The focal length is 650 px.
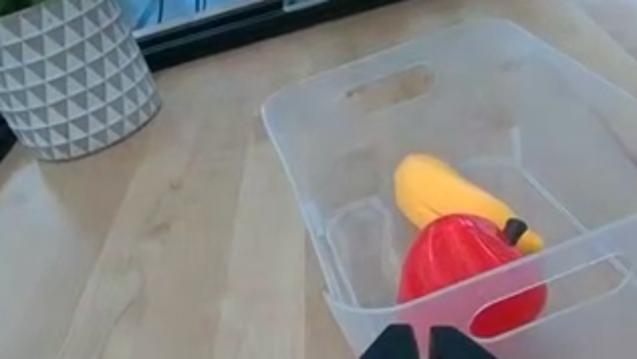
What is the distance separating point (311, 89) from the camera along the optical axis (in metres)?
0.348

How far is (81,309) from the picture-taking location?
1.243 ft

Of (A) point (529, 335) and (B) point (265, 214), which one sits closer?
(A) point (529, 335)

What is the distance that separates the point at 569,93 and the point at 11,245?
0.385m

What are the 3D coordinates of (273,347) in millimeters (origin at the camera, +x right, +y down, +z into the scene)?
(-21, 80, 304)

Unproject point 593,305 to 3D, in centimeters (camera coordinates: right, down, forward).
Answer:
(9.0, 4.1, 20.4)

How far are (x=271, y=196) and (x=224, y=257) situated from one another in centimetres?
5.9

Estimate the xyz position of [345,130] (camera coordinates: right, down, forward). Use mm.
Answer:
(16, -26, 364)

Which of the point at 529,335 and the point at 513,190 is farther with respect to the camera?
the point at 513,190

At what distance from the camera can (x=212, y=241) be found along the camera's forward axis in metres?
0.400

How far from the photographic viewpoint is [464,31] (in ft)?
1.147

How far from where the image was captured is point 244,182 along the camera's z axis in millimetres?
449

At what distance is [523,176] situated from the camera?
1.169ft

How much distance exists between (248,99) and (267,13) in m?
0.161

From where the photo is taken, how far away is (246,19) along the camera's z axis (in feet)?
2.351

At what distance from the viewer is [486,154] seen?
1.267 feet

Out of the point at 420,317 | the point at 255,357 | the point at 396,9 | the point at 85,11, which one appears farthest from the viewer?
the point at 396,9

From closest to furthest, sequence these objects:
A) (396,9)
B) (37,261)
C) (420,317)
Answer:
(420,317)
(37,261)
(396,9)

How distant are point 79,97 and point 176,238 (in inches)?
7.54

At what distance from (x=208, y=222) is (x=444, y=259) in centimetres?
21.8

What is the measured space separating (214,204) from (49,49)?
0.646ft

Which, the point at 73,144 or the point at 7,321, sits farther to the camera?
the point at 73,144

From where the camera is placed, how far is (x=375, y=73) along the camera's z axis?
0.350m
